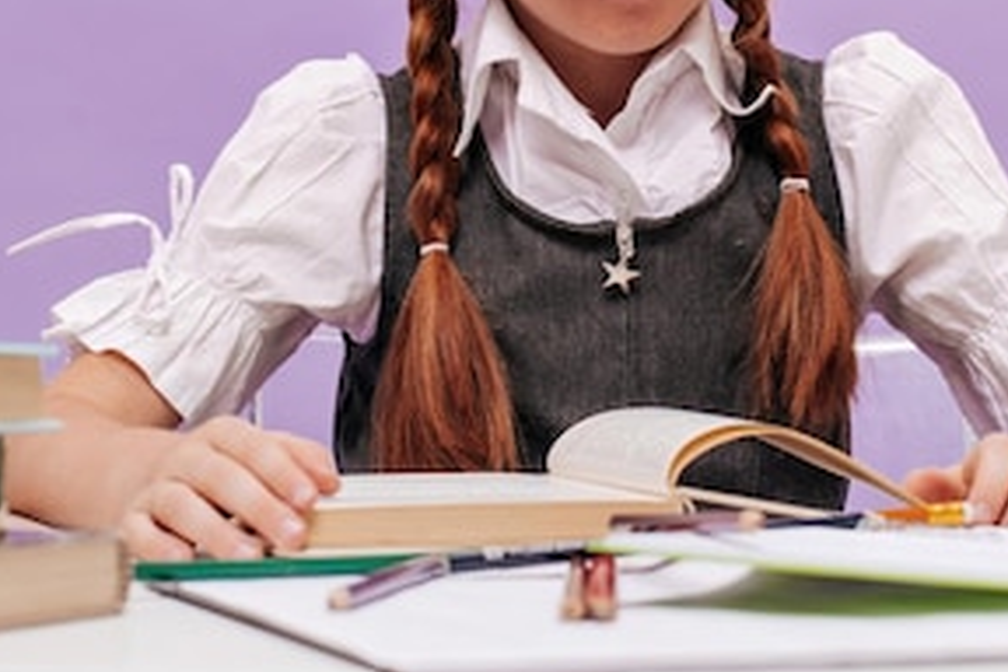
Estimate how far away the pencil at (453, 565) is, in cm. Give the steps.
Edge pixels: (328, 604), (582, 548)
True span across the line of sight: about 7.5 cm
Span in pixels = sqrt((582 - 328)^2 + (604 - 548)^2) = 260 px
Focal length: about 2670 px
Depth = focal length * true span / span in pixels = 2670 * 7.5 / 260 = 77.0 cm
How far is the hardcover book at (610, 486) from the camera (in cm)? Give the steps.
Edge pixels: (307, 546), (894, 482)
True span across the line of sight: about 19.8 cm
Span in pixels = sqrt((894 - 307)^2 + (546 - 482)^2) = 590 px
Depth = focal length * true span / span in pixels = 2670 * 19.8 / 590 = 89.6 cm
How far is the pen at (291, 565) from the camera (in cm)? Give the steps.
Edge pixels: (132, 574), (403, 562)
True span across the line of sight: about 8.4 cm
Span in pixels = sqrt((403 - 132)^2 + (574 - 562)^2) = 271 px
Depth = focal length * true span / span in pixels = 2670 * 8.4 / 271 = 82.8 cm
